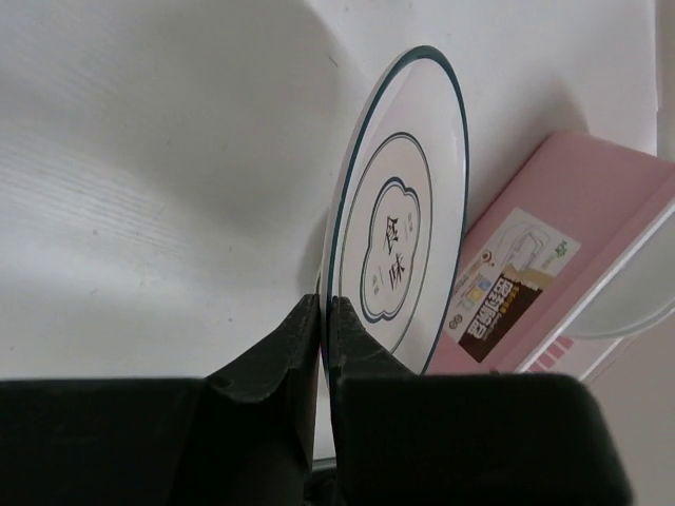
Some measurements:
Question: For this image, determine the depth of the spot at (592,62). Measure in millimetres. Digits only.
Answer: 413

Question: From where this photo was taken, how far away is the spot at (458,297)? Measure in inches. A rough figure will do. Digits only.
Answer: 17

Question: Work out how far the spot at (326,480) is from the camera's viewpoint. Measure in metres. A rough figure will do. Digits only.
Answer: 0.59

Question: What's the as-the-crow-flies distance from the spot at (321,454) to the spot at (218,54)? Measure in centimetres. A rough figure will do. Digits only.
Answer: 53

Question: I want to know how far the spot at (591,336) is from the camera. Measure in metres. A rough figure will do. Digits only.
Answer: 0.37

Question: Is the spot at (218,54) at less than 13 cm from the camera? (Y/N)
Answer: N.

